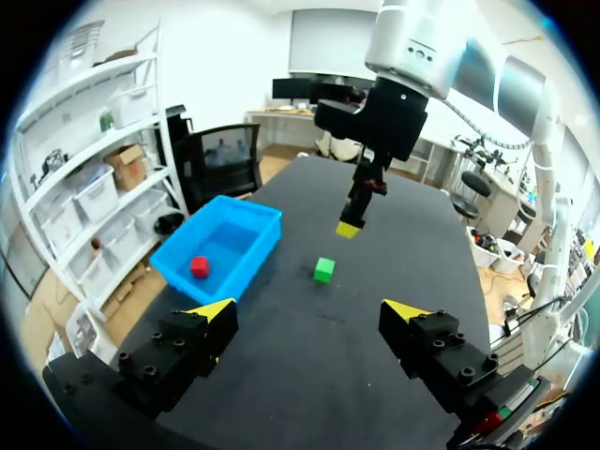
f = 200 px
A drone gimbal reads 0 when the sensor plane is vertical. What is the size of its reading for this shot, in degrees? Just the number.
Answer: 39
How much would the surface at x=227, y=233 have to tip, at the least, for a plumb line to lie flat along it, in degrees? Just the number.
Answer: 88
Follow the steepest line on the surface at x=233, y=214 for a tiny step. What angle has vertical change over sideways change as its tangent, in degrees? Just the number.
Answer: 90
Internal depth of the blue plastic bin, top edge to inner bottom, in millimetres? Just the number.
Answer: 68
